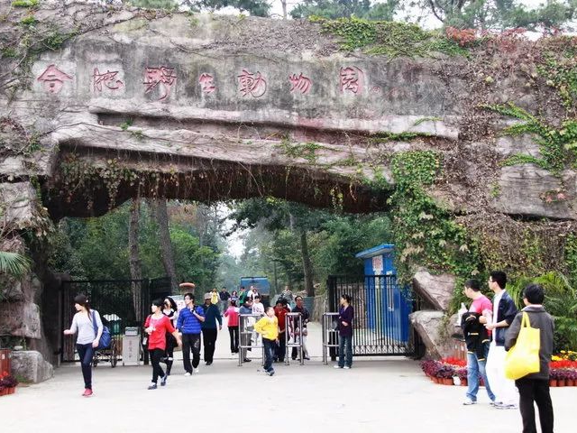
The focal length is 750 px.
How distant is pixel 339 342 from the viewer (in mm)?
13459

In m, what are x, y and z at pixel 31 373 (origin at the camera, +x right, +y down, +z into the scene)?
(-3.91, 2.38, 11.34)

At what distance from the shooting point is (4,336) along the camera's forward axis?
11.5 meters

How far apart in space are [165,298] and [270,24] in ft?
18.6

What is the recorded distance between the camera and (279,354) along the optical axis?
49.6 ft

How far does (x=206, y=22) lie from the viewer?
13568 millimetres

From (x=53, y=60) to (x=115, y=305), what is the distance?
533cm

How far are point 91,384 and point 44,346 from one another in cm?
396

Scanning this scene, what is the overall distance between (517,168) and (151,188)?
6538 millimetres

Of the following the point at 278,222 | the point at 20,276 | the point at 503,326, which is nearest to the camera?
the point at 503,326

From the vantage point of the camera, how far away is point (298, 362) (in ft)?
49.1

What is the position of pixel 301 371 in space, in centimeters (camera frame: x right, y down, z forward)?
(22, 266, 1292)

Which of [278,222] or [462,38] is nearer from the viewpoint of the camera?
[462,38]

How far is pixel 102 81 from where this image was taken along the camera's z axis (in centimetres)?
1301

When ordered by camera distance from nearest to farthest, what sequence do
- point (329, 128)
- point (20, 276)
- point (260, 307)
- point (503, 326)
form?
1. point (503, 326)
2. point (20, 276)
3. point (329, 128)
4. point (260, 307)

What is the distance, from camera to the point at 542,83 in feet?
45.3

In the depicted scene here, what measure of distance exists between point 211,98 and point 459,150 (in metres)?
4.52

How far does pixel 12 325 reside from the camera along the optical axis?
1162 cm

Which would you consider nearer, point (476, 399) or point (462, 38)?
point (476, 399)

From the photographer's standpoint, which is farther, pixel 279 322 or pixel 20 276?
pixel 279 322

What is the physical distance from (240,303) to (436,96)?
11957 millimetres

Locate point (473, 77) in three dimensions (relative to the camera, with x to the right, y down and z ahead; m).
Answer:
(3.41, -2.56, 13.84)

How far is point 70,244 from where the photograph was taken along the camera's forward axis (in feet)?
81.0
